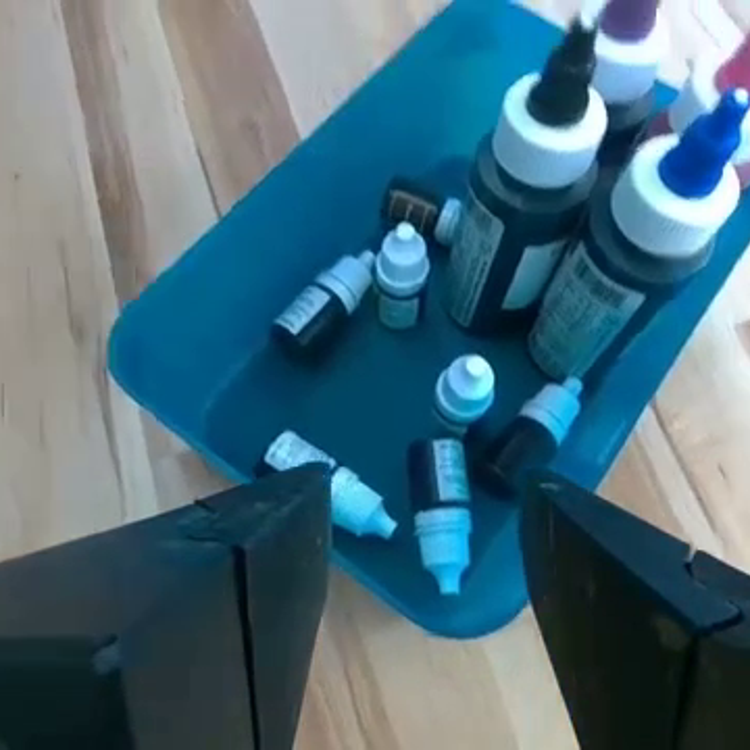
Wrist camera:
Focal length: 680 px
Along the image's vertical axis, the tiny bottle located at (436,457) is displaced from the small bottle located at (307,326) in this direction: down.
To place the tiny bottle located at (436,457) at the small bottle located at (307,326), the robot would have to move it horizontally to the left in the image.
